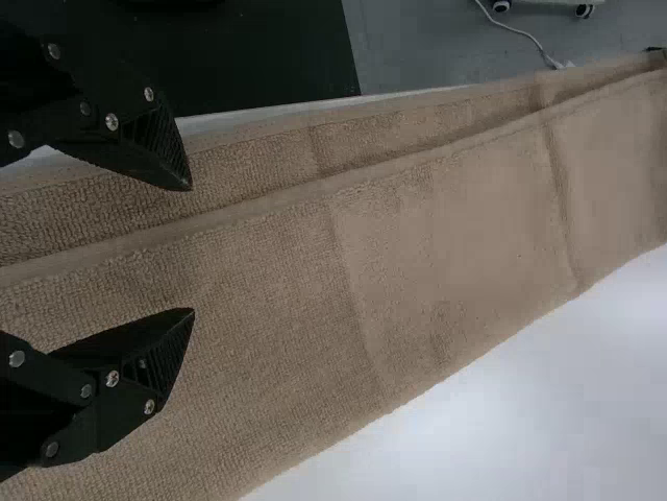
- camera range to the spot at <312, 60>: 720 mm
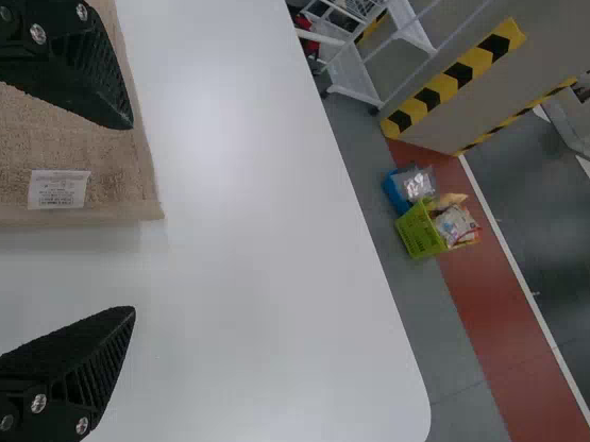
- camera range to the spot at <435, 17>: 2098 mm
